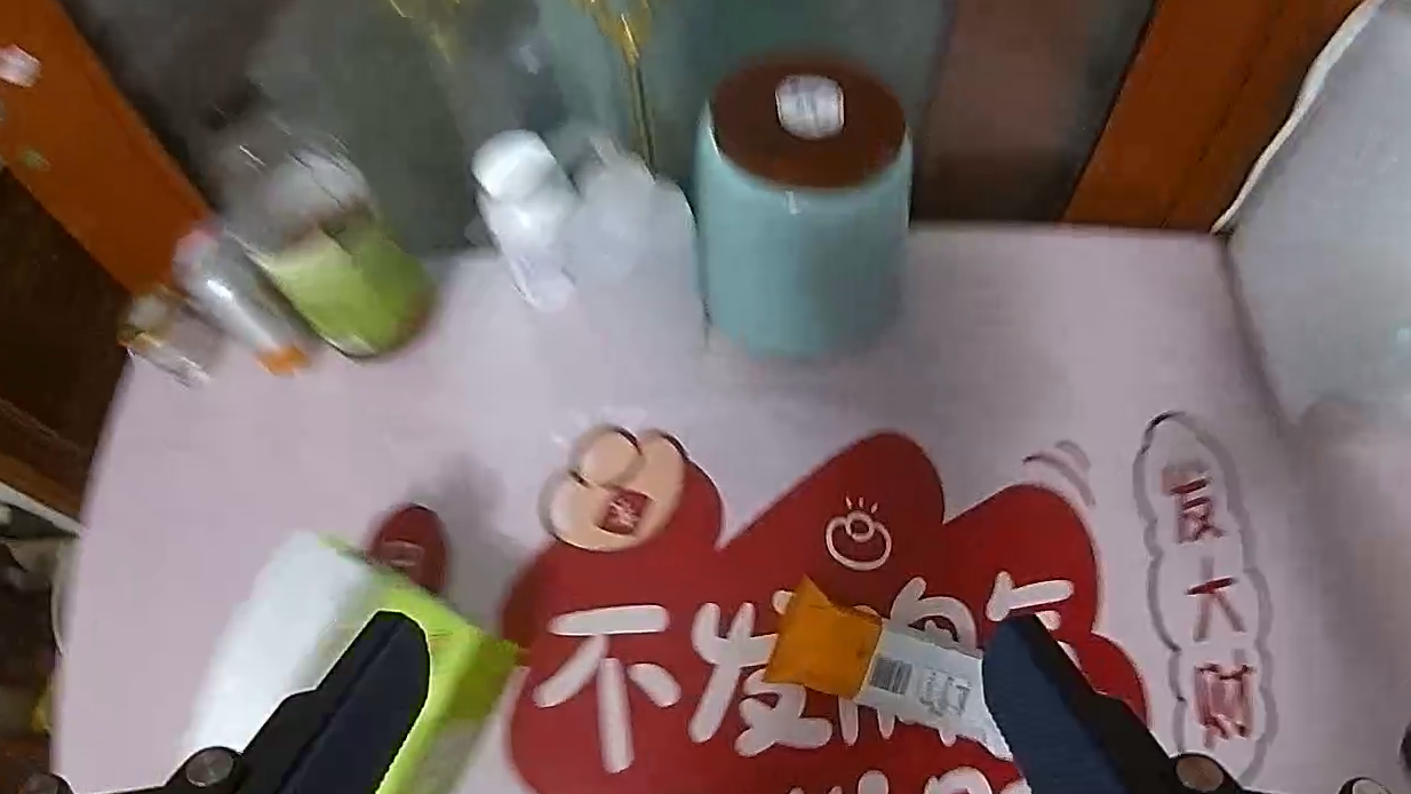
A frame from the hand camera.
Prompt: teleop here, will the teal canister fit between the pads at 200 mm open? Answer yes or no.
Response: yes

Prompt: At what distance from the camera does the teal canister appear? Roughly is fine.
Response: 281 mm

